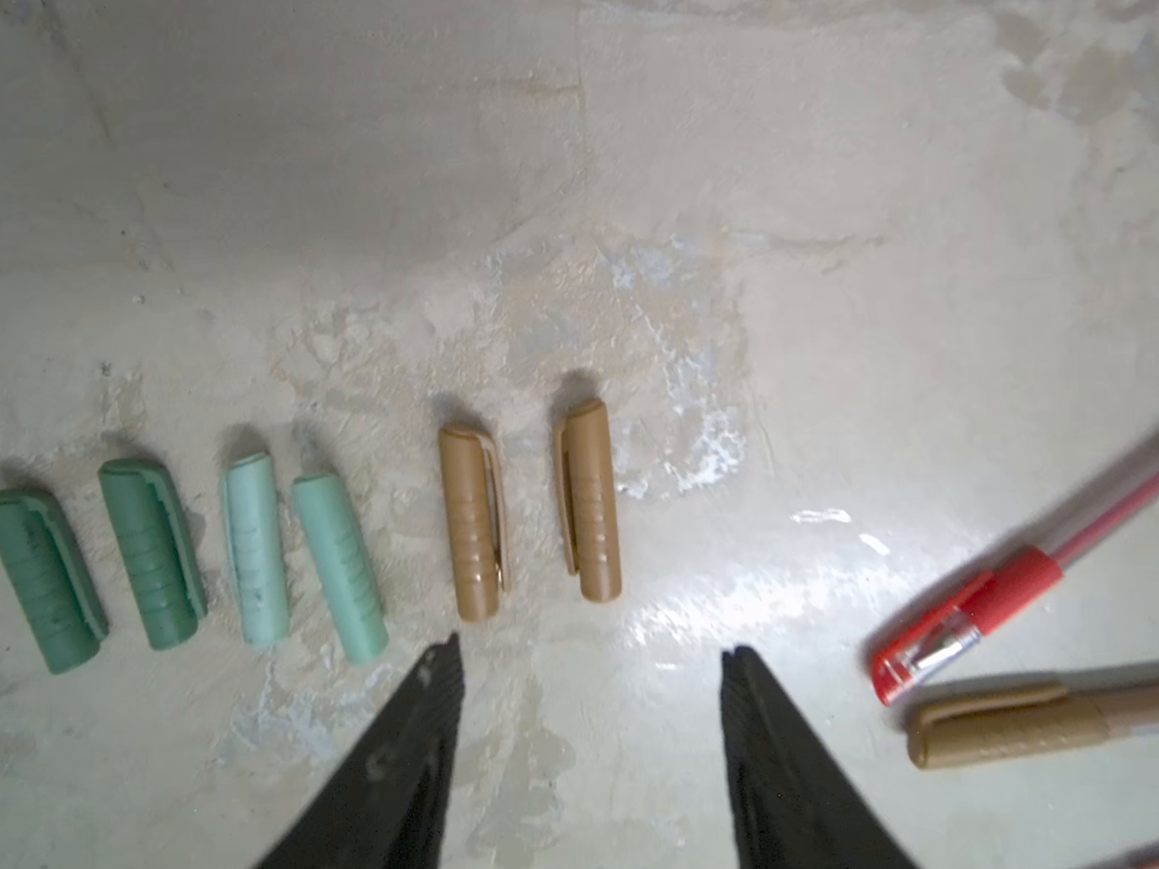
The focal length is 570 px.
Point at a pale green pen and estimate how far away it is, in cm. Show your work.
Location: (321, 498)
Edges: (313, 475), (374, 657)
Apparent size = √((374 - 313)² + (657 - 475)²) = 192 px
True size ≈ 5.7 cm
Depth = focal length × true size / apparent size = 570 × 5.7 / 192 = 16.9 cm
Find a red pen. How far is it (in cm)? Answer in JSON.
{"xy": [1001, 590], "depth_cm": 17.5}
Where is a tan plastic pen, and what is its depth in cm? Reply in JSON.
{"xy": [1035, 720], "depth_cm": 18.1}
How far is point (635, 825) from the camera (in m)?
0.202
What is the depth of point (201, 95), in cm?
16.3
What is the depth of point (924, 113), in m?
0.159
